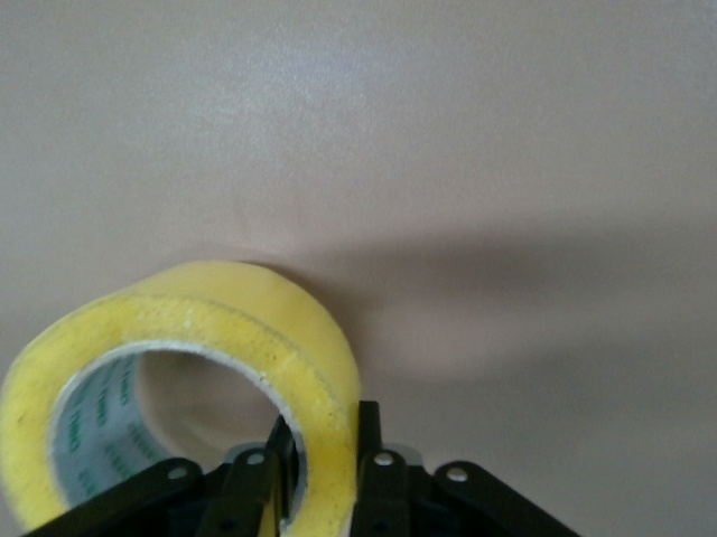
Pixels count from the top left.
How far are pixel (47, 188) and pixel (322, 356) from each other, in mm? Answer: 151 mm
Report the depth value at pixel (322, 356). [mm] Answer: 134 mm
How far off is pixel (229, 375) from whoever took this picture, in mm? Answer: 192 mm
